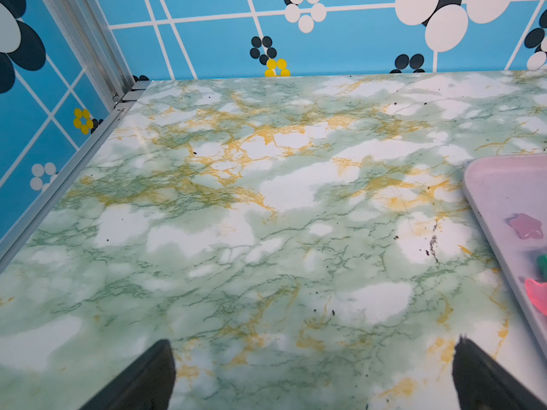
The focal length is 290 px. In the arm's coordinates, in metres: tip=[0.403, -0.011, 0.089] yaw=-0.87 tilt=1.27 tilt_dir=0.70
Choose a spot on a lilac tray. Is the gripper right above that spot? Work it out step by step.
Lilac tray: pixel (536, 185)
Where the gripper would land: (312, 409)
Gap right in the image: about 0.194 m
Gap up in the image: about 0.145 m
Image right, in the arm's axes = (cos(yaw), sin(yaw)) = (cos(-0.87), sin(-0.87)) = (0.645, -0.764)
Image up, in the arm's axes = (-sin(yaw), cos(yaw)) = (0.764, 0.645)
Move = gap right * image right + gap up * image up = 0.194 * (0.645, -0.764) + 0.145 * (0.764, 0.645) = (0.236, -0.055) m
Target = tip + move = (0.403, -0.011) + (0.236, -0.055) = (0.639, -0.066) m
Length of the move = sqrt(0.236^2 + (-0.055)^2) = 0.242 m
Lined up (within 0.02 m)? 0.242 >= 0.02, so no
